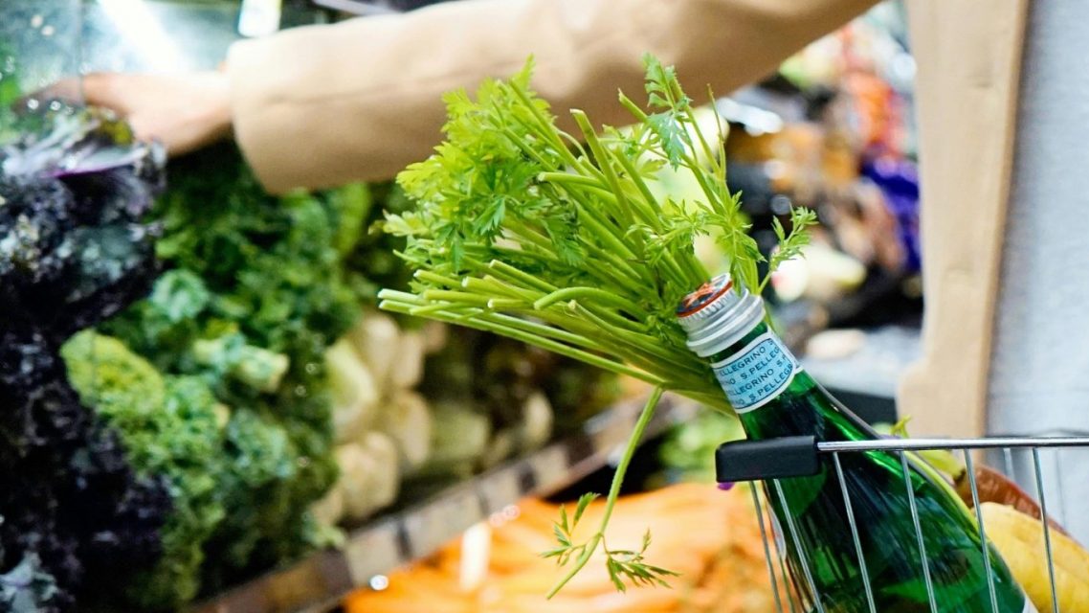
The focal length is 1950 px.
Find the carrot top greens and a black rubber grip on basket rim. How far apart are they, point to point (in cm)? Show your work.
Carrot top greens: pixel (578, 249), depth ≈ 78.6 cm
Black rubber grip on basket rim: pixel (767, 459), depth ≈ 77.5 cm
Difference across the image ≈ 11.4 cm
Depth difference = 78.6 − 77.5 = 1.1 cm
Total distance = √(difference across the image² + depth difference²) = √(11.4² + 1.1²) = 11.5 cm
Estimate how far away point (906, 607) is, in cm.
92.5
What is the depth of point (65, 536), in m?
1.153
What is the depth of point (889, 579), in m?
0.930
